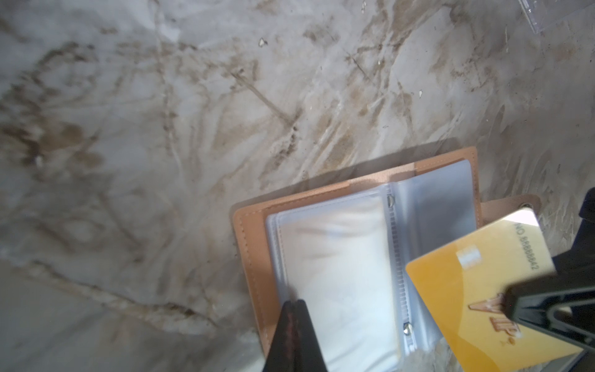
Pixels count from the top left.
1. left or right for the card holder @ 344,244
right
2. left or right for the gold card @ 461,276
right
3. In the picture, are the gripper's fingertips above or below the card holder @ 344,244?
below
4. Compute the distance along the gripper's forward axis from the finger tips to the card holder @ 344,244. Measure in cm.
about 2.4 cm
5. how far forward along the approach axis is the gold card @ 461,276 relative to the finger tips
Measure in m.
about 0.011 m
